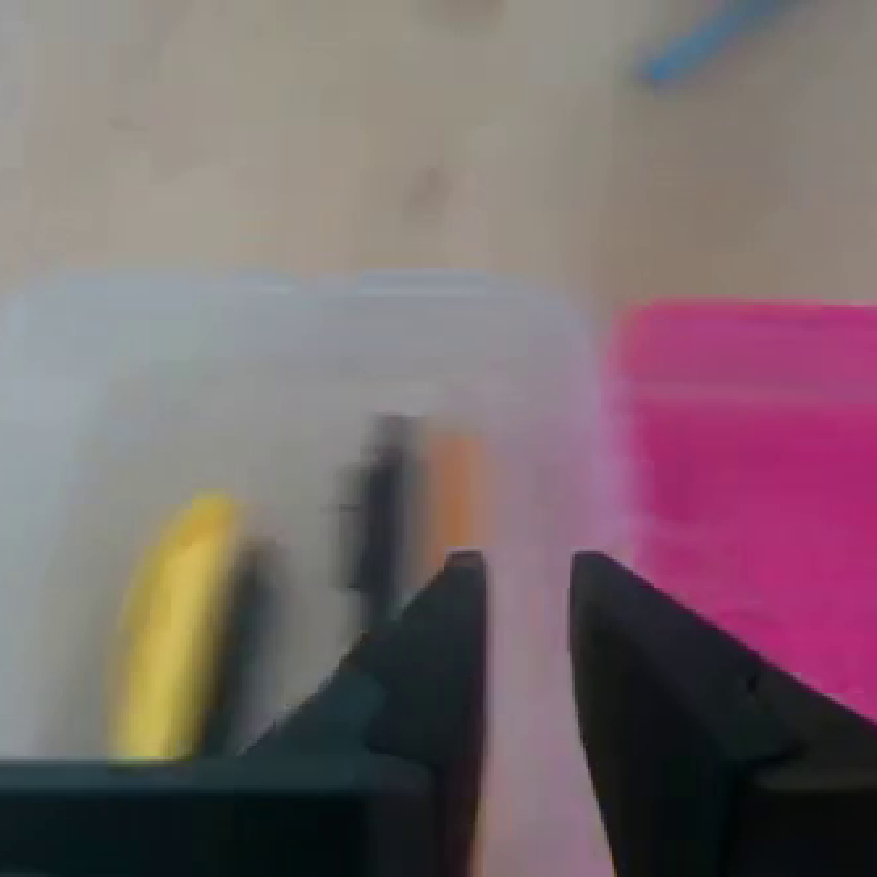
**If a sheet slid horizontally across the camera's lens and covered the yellow marker @ 174,631 before the orange pencil @ 450,500, which side did it come in from, right or left?**
left

**If a detector's box for the yellow marker @ 174,631 landed squarely on the black pen @ 374,513, is the box displaced to the left or right of where it belongs?**
right

